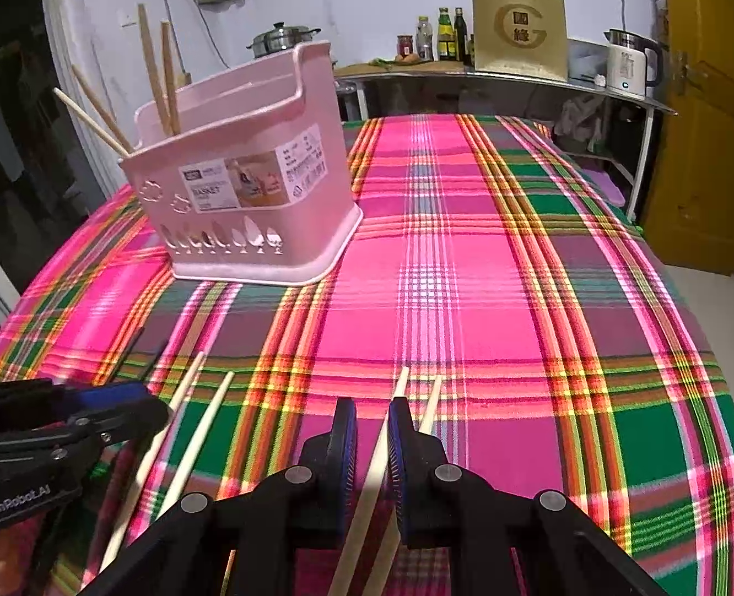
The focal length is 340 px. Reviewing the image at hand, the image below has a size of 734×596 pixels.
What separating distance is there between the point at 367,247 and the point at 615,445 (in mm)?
186

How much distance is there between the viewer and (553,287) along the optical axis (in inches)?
6.86

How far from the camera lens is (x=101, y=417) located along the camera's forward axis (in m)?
0.111

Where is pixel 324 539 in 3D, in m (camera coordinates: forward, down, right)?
(0.059, 0.051, -0.009)

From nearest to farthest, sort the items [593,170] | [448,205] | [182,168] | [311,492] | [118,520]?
[311,492] < [118,520] < [182,168] < [448,205] < [593,170]

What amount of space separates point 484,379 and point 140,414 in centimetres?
16.4

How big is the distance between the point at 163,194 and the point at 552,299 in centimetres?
24.7

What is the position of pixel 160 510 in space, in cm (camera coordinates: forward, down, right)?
(11.2, 9.6, -9.7)

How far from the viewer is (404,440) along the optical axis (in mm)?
91

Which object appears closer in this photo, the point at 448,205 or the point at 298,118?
the point at 298,118

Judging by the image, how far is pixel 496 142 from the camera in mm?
360

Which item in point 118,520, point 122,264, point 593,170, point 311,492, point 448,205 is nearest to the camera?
point 311,492

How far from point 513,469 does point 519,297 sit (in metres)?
0.095

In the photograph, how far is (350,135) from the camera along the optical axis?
17.52 inches

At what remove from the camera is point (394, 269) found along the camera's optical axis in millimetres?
205

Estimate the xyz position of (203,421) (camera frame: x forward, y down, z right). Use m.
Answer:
(0.145, 0.059, -0.081)

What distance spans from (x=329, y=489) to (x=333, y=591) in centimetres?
5.9

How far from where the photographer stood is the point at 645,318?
0.475 feet

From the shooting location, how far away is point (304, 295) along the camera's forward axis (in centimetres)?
20.0

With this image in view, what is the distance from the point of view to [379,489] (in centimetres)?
11.3

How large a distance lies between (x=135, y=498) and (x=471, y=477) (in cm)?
15.7

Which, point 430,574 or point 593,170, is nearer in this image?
point 430,574

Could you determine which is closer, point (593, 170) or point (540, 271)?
point (540, 271)
